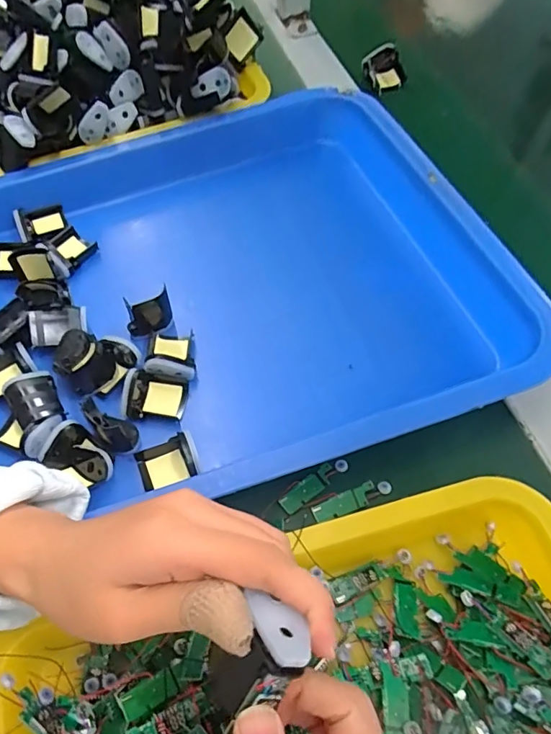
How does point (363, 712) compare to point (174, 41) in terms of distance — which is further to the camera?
point (174, 41)

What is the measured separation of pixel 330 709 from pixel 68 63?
52.1cm

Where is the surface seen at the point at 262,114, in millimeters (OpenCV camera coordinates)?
(-18, -217, 489)

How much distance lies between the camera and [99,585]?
0.161 meters

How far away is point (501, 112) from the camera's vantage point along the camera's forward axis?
123.1 cm

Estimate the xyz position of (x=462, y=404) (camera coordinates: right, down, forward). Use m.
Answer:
(0.110, 0.027, 0.319)

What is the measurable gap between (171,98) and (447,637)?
49.8 cm

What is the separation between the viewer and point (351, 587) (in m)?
0.277

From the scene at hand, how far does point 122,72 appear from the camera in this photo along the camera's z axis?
1.573 feet

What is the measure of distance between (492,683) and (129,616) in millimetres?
201

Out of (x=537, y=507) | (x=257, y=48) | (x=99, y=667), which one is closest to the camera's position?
(x=99, y=667)

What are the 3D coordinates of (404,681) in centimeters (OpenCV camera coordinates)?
(6.5, 16.3, 24.4)

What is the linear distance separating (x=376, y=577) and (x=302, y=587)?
0.140 metres

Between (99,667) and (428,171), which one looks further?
(428,171)

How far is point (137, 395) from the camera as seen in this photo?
1.138 feet

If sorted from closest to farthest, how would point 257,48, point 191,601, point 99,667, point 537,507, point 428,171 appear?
point 191,601, point 99,667, point 537,507, point 428,171, point 257,48

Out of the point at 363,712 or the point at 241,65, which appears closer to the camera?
the point at 363,712

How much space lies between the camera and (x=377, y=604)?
280 millimetres

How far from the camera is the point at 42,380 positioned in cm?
34.4

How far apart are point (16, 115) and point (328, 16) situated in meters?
1.247

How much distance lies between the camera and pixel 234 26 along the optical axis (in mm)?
518

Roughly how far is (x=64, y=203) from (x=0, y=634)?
1.202 feet

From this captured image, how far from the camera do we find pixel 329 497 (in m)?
0.320
